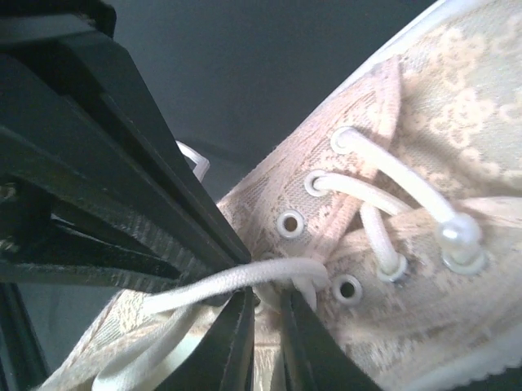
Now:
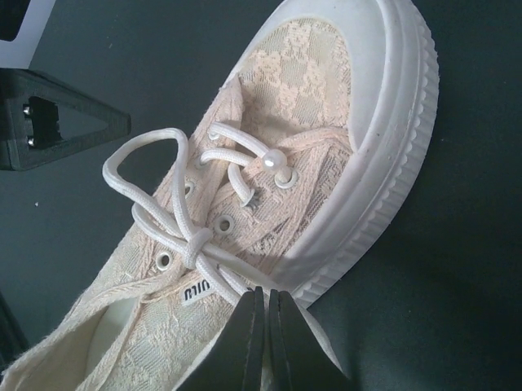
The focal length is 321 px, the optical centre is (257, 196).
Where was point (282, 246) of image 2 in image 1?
[433, 358]
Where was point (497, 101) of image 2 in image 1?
out of view
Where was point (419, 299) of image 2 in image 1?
out of view
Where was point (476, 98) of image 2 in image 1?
out of view
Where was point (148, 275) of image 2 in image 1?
hidden
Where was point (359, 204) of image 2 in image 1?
out of view
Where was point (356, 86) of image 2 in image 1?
out of view
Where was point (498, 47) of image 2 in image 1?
out of view
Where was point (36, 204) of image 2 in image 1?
hidden
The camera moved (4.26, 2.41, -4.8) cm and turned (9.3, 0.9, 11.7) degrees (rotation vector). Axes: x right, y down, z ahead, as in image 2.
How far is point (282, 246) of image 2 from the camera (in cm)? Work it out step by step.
Same point in image 1: (433, 358)
Lens distortion: small
Without the rotation = (433, 358) rotated by (-9.3, -0.9, -11.7) degrees = (479, 383)
Shift in x = 479 - 282 = 197 px
Pixels from centre = 479 - 257 = 222 px
Depth = (focal length · move right - pixels from centre · move ahead) / shift = (321 · 4.26 - 222 · (-4.8)) / 197 = (1367.46 - (-1065.6)) / 197 = 2433.06 / 197 = 12.4 cm
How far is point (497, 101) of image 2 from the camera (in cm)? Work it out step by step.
Same point in image 1: out of view, so can't triangulate
Estimated depth ≈ 12.9 cm
